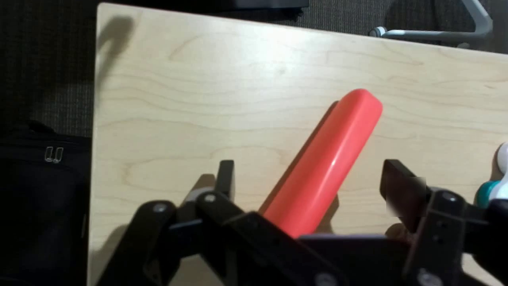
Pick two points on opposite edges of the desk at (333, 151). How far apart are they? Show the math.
Real span ≈ 29.0 cm
Endpoints: (93, 144), (492, 156)
Span in the image = √((492 − 93)² + (156 − 144)²) = 399 px
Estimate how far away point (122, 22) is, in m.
0.172
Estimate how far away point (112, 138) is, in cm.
17.0
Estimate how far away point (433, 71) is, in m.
0.221
